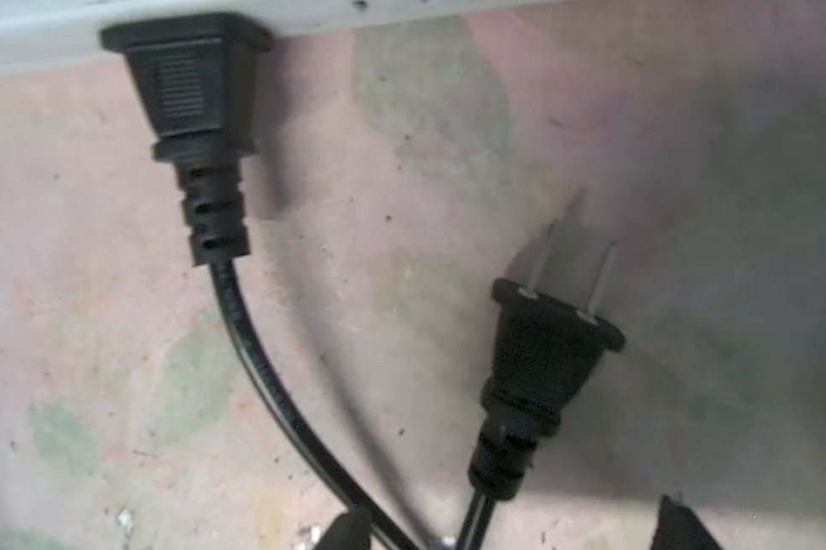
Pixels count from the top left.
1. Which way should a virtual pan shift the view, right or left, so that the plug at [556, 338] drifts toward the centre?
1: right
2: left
1
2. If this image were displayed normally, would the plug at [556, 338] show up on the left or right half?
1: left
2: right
2
